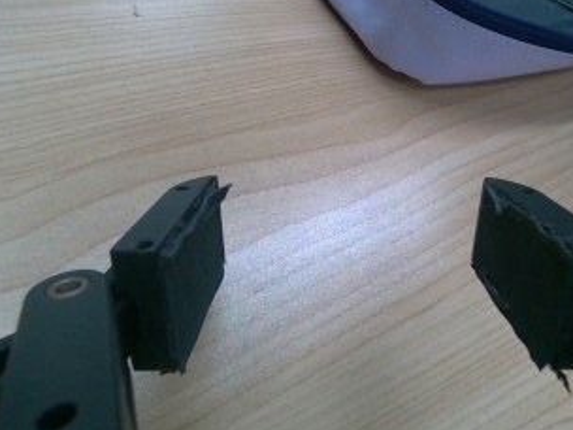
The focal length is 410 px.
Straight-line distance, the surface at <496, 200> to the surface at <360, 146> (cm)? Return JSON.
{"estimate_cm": 8.9}
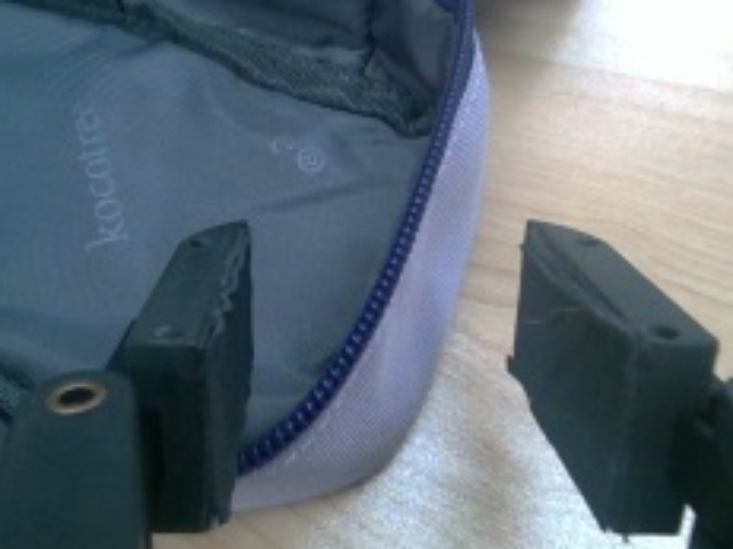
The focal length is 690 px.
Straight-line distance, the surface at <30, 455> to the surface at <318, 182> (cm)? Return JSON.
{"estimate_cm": 9.8}
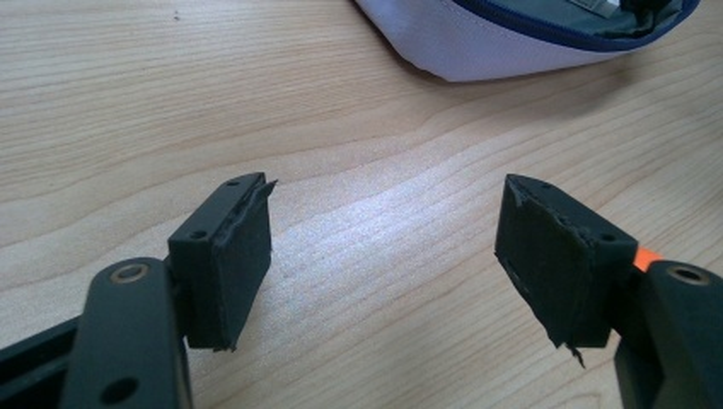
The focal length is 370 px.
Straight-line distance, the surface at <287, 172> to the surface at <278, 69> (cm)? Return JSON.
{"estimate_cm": 5.4}
